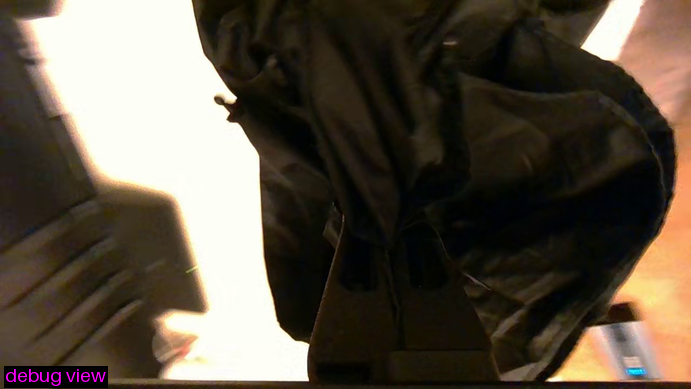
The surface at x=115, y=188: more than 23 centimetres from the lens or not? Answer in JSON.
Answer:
{"value": true}
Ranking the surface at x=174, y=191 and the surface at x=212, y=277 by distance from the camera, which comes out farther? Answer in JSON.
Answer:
{"value": "surface at x=212, y=277"}
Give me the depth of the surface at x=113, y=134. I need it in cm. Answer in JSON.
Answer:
{"value_cm": 34.2}
